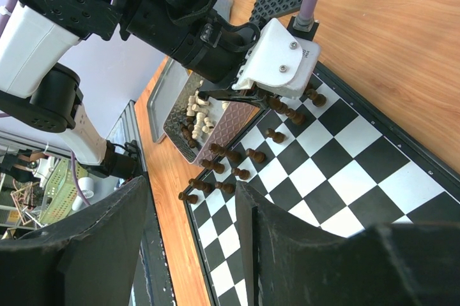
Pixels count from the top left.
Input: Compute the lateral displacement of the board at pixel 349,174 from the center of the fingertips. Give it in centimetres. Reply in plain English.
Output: Centering the tool tip on the board at pixel 349,174 calls for a sideways translation of 16.3 centimeters right.
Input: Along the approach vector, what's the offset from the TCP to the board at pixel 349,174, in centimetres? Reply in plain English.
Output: The gripper's remaining advance to be level with the board at pixel 349,174 is 8.4 centimeters.
